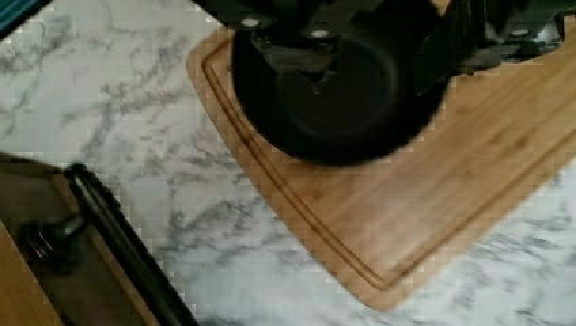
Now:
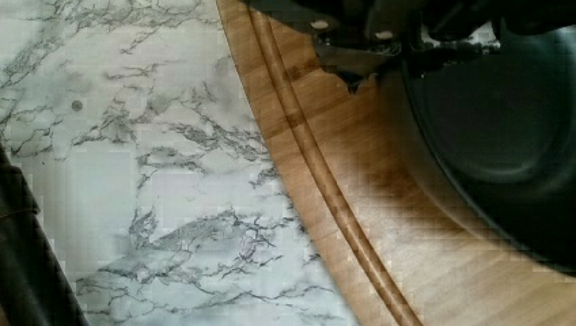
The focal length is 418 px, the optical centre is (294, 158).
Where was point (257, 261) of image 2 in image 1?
[243, 226]
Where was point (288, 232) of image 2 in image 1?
[258, 206]
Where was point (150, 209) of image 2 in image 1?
[177, 208]
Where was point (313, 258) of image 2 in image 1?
[275, 218]
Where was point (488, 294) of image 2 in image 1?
[374, 215]
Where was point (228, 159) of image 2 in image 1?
[217, 170]
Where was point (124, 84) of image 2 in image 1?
[152, 141]
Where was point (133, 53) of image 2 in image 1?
[154, 122]
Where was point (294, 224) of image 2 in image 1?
[260, 200]
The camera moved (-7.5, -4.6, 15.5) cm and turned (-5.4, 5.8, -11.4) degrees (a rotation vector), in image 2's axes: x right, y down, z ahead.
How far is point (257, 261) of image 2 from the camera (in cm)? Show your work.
In image 1: (243, 226)
Lens distortion: small
With the camera's turn undone = (243, 226) rotated by (5.4, -5.8, 11.4) degrees = (192, 171)
Shift in y = 171 - 261 = -90 px
Pixels from centre = 171 - 158 = 13 px
Depth = (focal length * move down - pixels from centre * move ahead) / shift = (418 * (-4.6) - 13 * 15.5) / (-90) = (-1922.8 - 201.5) / (-90) = -2124.3 / (-90) = 23.6 cm
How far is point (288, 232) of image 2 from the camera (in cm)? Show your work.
In image 1: (258, 206)
Lens distortion: small
With the camera's turn undone = (258, 206) rotated by (5.4, -5.8, 11.4) degrees = (210, 155)
Shift in x = 210 - 288 = -78 px
Pixels from centre = 210 - 294 = -84 px
Depth = (focal length * move right - pixels from centre * move ahead) / shift = (418 * (-7.5) - (-84) * 15.5) / (-78) = (-3135 - (-1302)) / (-78) = -1833 / (-78) = 23.5 cm
